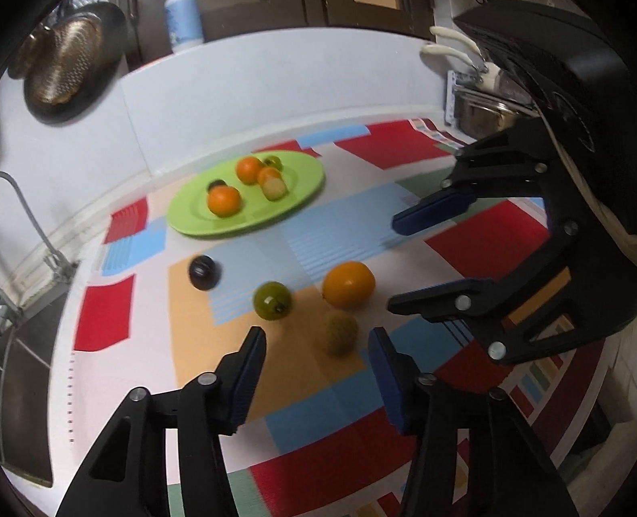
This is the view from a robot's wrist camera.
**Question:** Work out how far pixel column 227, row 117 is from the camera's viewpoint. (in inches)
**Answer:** 14.2 in.

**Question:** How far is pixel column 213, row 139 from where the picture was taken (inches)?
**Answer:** 14.7 in.

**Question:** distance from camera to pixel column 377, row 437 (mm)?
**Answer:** 109 mm.

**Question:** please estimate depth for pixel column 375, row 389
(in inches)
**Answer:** 5.1 in.

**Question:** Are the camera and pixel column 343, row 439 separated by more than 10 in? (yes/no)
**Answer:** No.

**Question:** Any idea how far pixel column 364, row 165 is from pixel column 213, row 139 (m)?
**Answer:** 0.266 m.

